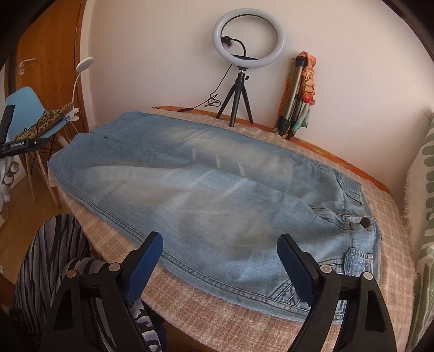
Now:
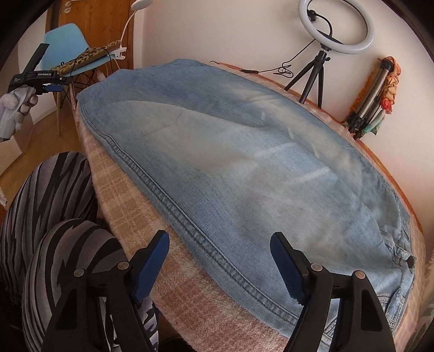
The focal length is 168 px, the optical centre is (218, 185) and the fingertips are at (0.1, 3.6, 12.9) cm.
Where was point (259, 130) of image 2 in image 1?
[186, 168]
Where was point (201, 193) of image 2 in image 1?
[152, 222]
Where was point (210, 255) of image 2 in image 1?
[164, 256]
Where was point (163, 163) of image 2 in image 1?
[126, 209]
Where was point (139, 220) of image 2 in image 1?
[120, 248]
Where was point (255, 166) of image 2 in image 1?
[188, 195]
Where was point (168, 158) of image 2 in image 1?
[129, 205]
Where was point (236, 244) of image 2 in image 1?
[181, 248]
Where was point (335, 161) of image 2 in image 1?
[262, 168]
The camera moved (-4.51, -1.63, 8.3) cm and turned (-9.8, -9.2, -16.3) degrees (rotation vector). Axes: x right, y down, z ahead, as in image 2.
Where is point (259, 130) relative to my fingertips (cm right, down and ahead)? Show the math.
In image 1: (186, 168)
Lens distortion: too large to triangulate
Estimated depth ~ 20.8 cm
Right of the camera ~ 5.4 cm
Down from the camera ~ -7.3 cm
From the fingertips = (right, down, depth) - fingertips = (5.4, -7.3, 20.8) - (0.1, 3.6, 12.9) = (5.3, -10.9, 7.9) cm
Between the fingers? no
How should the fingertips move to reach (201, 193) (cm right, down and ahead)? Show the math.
In image 1: (152, 222)
Lens distortion: too large to triangulate
Estimated depth ~ 15.8 cm
Right of the camera = (x - centre x) * depth / focal length = (201 - 218) * 15.8 / 168 = -1.6 cm
Down from the camera = (y - centre y) * depth / focal length = (193 - 185) * 15.8 / 168 = 0.8 cm
From the fingertips = (right, down, depth) - fingertips = (-1.6, 0.8, 15.8) - (0.1, 3.6, 12.9) = (-1.7, -2.8, 2.9) cm
Between the fingers? no
